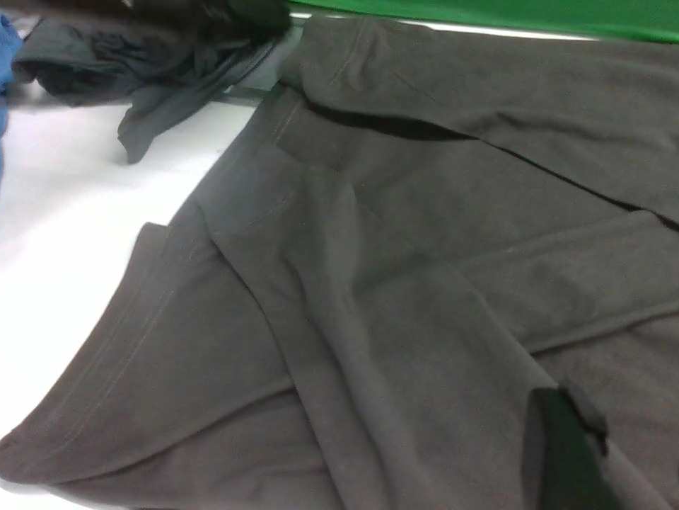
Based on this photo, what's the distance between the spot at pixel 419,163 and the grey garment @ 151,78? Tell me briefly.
About 278 millimeters, straight-line.
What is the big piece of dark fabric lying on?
It is lying on a white surface.
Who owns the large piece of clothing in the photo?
The photo can't show who owns it.
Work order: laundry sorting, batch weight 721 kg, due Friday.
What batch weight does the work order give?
The work order gives a batch weight of 721 kg.
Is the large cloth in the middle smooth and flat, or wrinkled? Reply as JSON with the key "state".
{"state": "wrinkled"}
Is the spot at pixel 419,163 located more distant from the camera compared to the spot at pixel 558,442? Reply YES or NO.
YES
